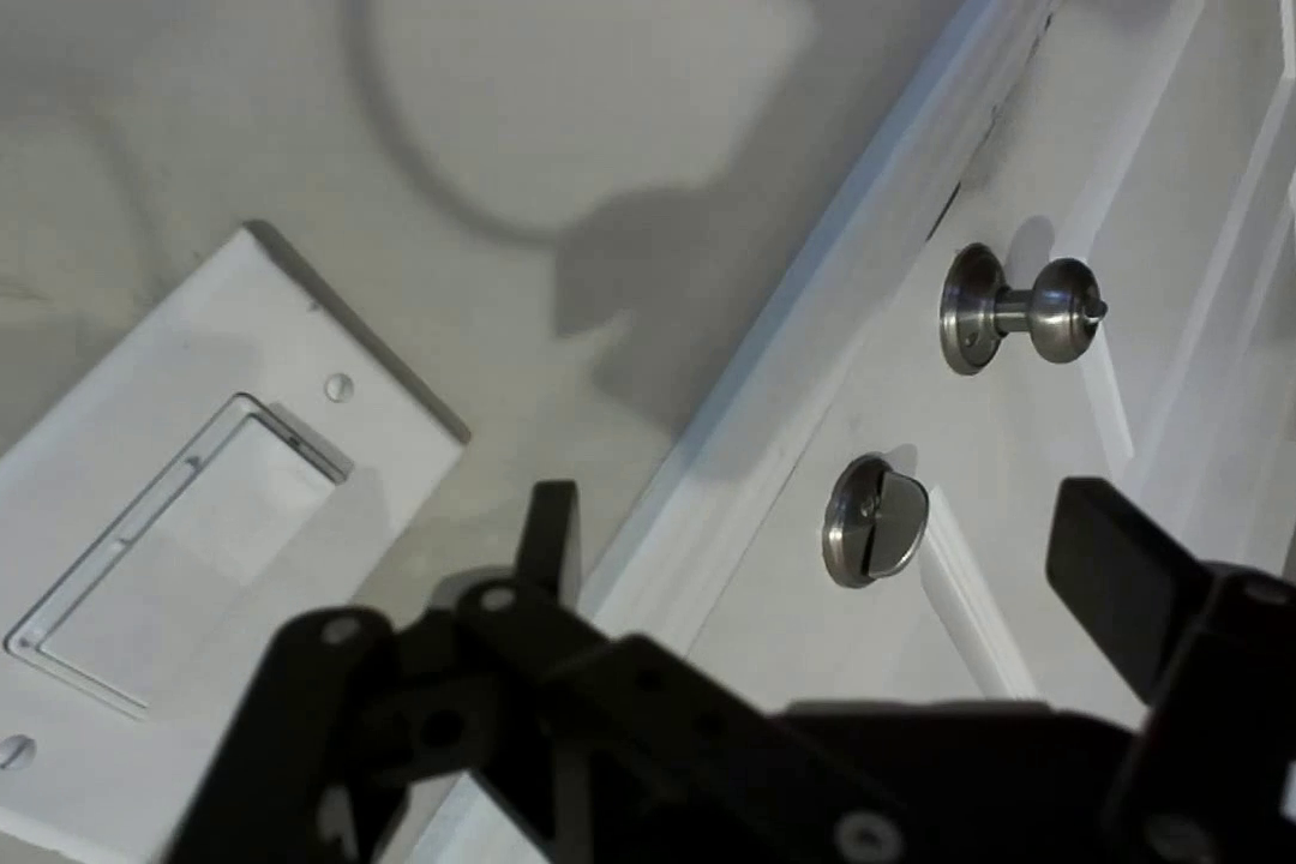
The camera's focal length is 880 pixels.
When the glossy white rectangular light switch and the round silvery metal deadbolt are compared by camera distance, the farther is the round silvery metal deadbolt.
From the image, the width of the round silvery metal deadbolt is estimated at 47 millimetres.
